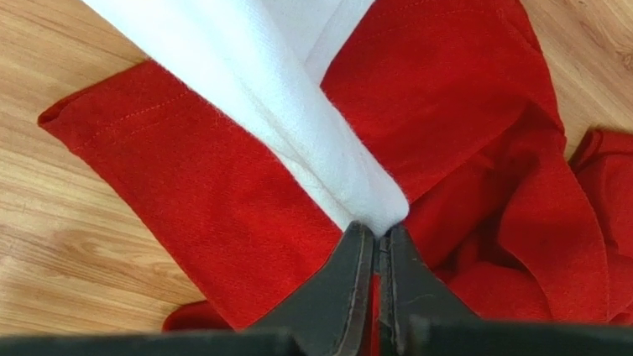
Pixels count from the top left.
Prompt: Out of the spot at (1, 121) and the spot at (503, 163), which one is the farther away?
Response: It's the spot at (503, 163).

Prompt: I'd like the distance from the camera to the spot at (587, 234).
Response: Estimated at 19.2 cm.

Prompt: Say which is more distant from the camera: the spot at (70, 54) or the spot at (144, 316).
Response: My answer is the spot at (144, 316).

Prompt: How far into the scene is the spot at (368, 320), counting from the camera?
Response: I'd say 8.5 cm.

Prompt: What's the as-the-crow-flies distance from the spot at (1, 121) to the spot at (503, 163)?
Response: The distance is about 18.0 cm.

